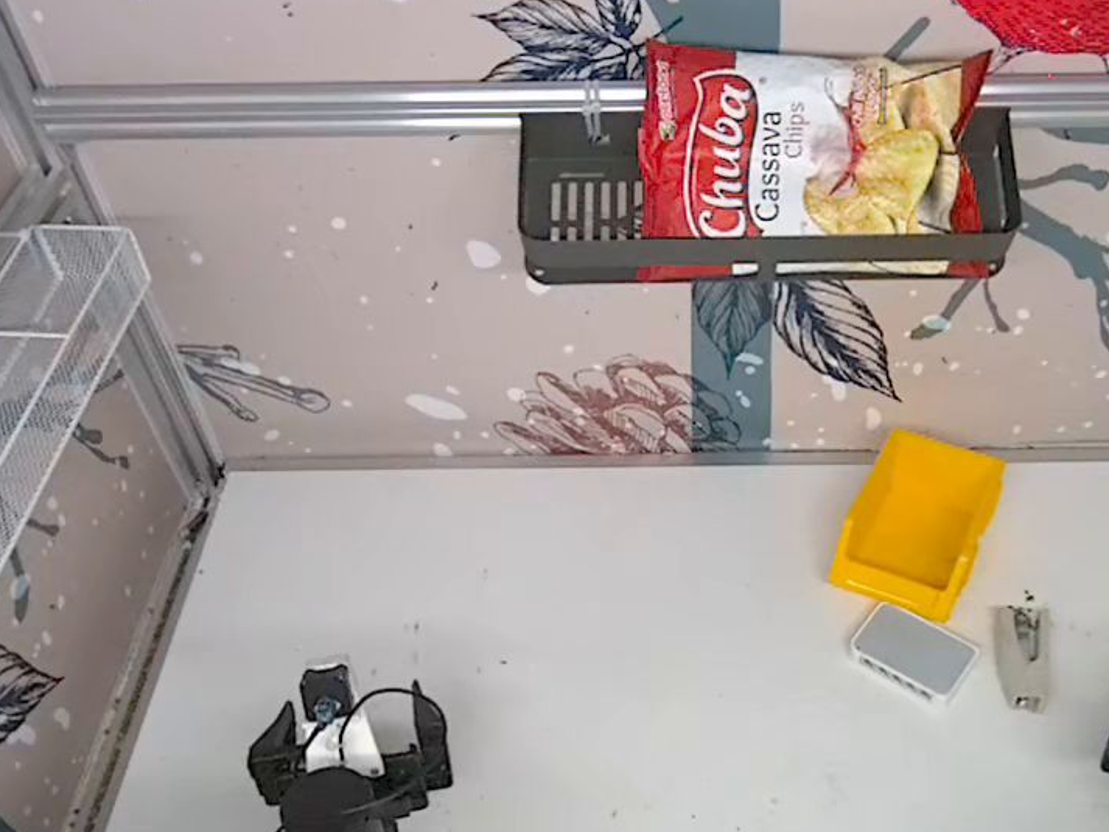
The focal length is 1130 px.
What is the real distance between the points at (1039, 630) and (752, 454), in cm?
38.0
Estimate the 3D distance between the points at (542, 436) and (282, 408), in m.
0.28
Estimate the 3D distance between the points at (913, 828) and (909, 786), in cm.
4.0
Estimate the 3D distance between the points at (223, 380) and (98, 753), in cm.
39.9
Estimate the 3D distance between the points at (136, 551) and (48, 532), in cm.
16.9
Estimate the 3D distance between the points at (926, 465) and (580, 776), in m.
0.48
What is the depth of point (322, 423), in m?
1.23
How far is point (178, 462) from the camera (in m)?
1.24
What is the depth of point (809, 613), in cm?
111.5
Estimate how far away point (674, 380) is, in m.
1.21
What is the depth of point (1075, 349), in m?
1.18
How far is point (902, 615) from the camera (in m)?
1.08
